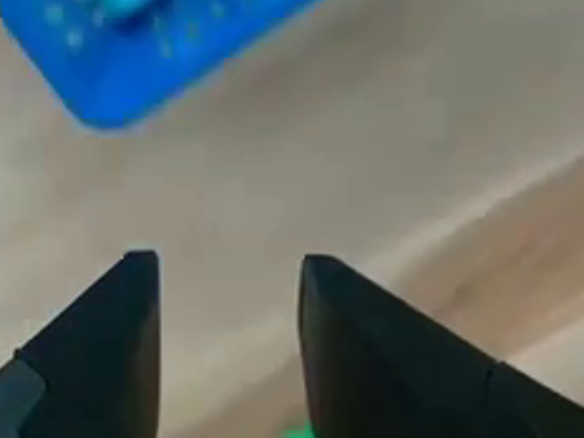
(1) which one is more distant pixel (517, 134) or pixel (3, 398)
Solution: Pixel (517, 134).
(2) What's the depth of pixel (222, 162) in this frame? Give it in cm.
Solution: Roughly 22.6 centimetres.
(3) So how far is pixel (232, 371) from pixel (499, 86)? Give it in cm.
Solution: Roughly 11.1 centimetres.
